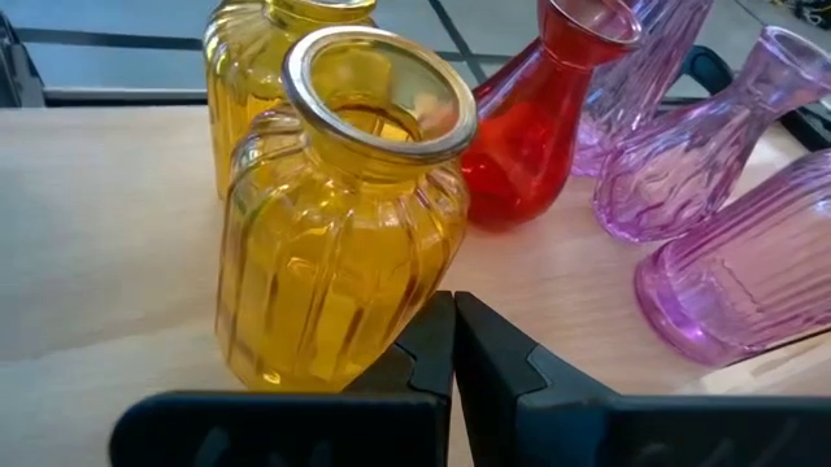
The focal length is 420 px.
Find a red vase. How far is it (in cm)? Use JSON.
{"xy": [533, 136], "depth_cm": 17.7}
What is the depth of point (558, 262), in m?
0.22
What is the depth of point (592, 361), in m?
0.19
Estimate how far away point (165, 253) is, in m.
0.16
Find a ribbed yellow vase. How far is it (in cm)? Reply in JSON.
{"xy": [340, 213], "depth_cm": 9.4}
